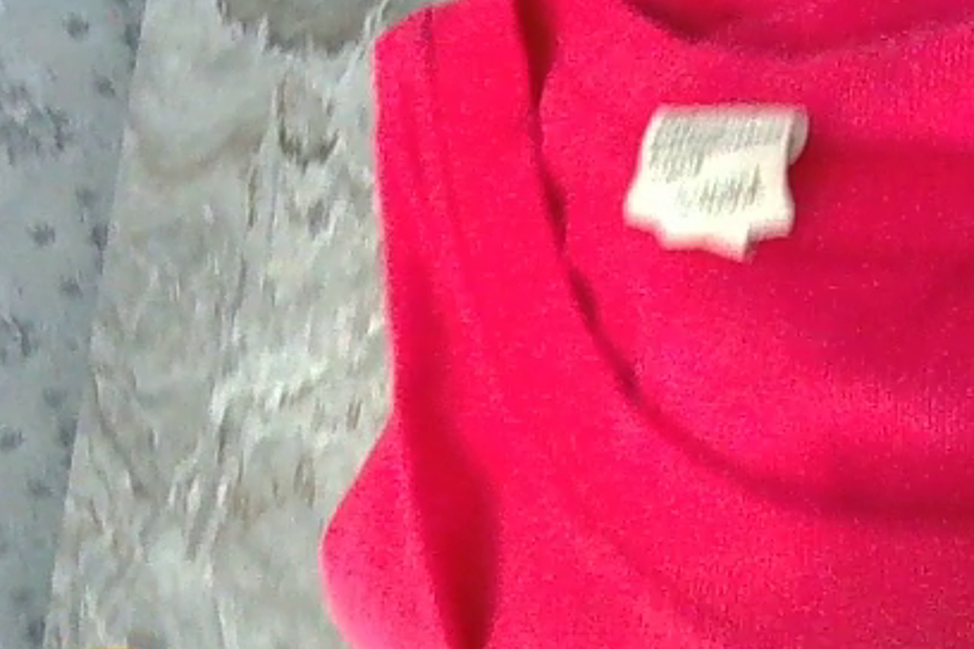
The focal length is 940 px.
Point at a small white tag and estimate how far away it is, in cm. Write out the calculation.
Location: (717, 175)
Edge pixels: (702, 249), (724, 107)
Span in pixels = √((724 − 702)² + (249 − 107)²) = 144 px
Actual span ≈ 2.0 cm
Distance from the camera = focal length × actual span ÷ span in pixels = 940 × 2.0 ÷ 144 = 13.1 cm
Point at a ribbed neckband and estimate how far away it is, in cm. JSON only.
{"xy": [466, 242], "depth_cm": 17.8}
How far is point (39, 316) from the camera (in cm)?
51.3
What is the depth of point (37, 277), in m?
0.511
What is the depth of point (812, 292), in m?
0.119
